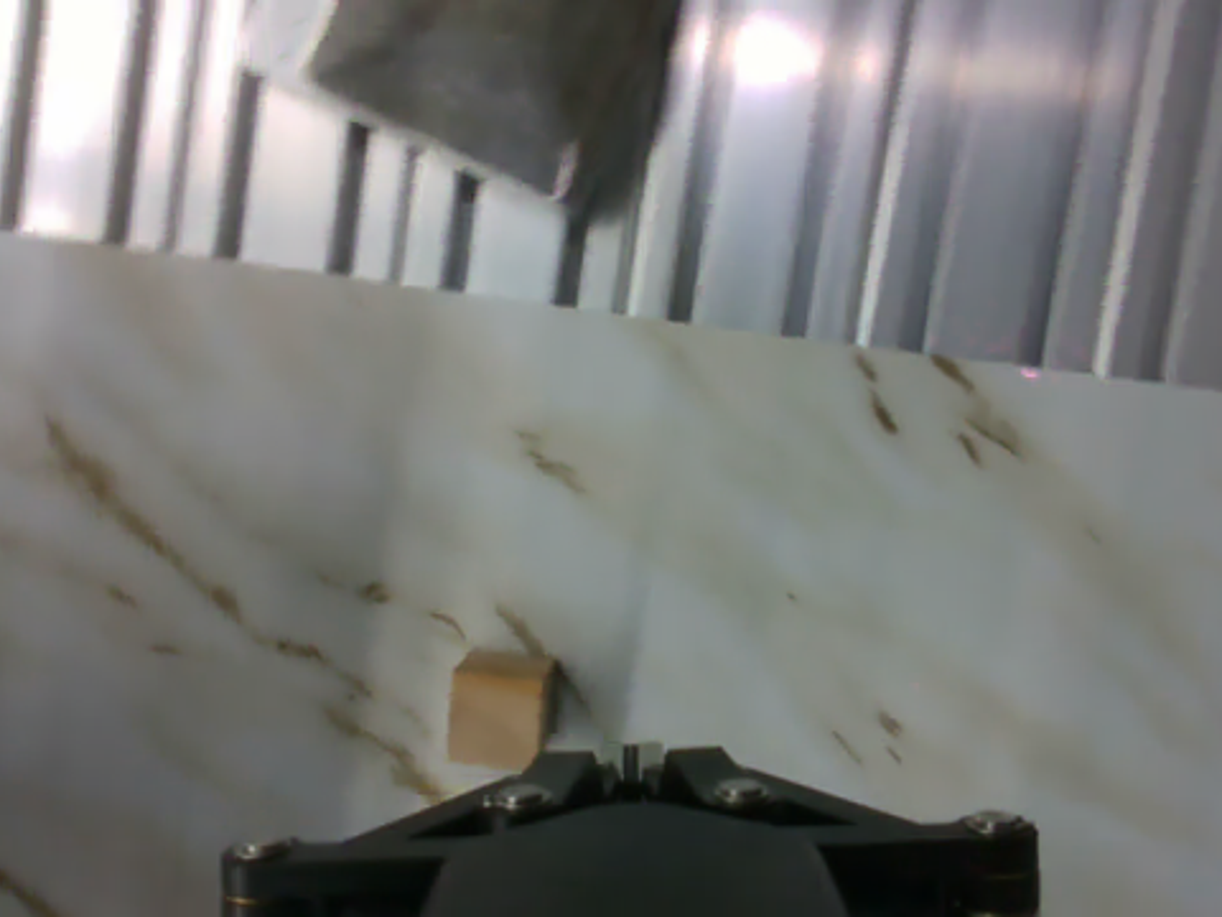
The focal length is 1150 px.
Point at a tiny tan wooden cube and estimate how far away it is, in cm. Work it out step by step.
Position in the image: (500, 729)
Edges: (496, 765), (508, 653)
Size in pixels = √((508 − 496)² + (765 − 653)²) = 113 px
Actual size ≈ 3.7 cm
Depth = focal length × actual size / size in pixels = 1150 × 3.7 / 113 = 37.7 cm
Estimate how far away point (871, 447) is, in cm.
39.4
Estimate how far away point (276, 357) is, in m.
0.403
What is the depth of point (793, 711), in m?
0.400
